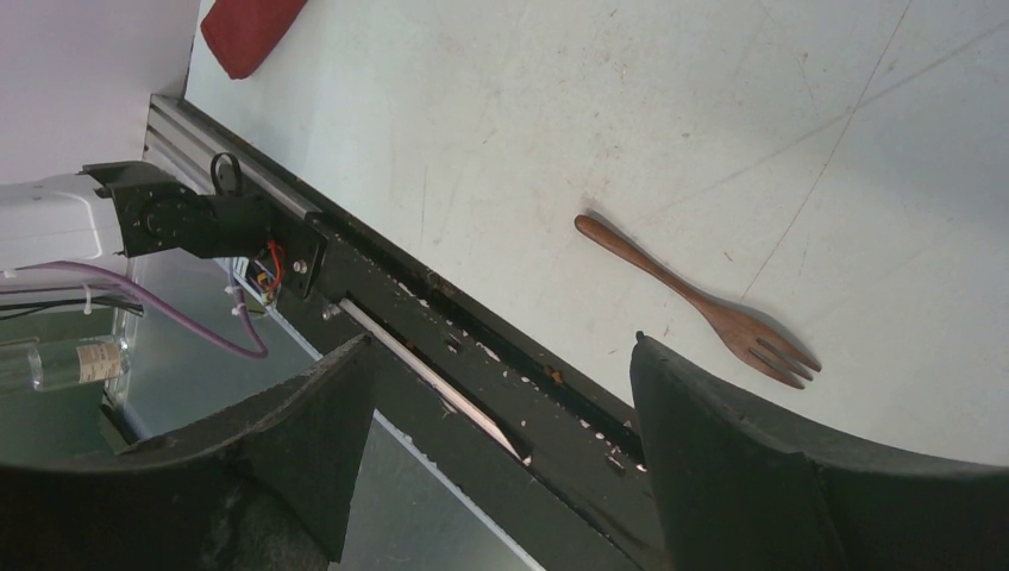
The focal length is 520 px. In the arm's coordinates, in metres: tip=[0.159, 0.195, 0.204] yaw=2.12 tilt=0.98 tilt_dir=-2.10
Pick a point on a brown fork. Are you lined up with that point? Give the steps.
Brown fork: pixel (751, 339)
Where the gripper would land if it went straight down: (688, 296)
Offset right in the image ≈ 0.035 m
Offset up in the image ≈ -0.023 m
Image right, in the arm's axes = (cos(yaw), sin(yaw)) = (cos(2.12), sin(2.12)) = (-0.522, 0.853)
Image up, in the arm's axes = (-sin(yaw), cos(yaw)) = (-0.853, -0.522)
Move = offset right × image right + offset up × image up = 0.035 × (-0.522, 0.853) + (-0.023) × (-0.853, -0.522) = (0.001, 0.042) m
Goal = tip + move = (0.159, 0.195) + (0.001, 0.042) = (0.160, 0.237) m
Distance to move = √(0.001² + 0.042²) = 0.042 m
Lined up (within 0.02 m)? 0.042 ≥ 0.02, so no
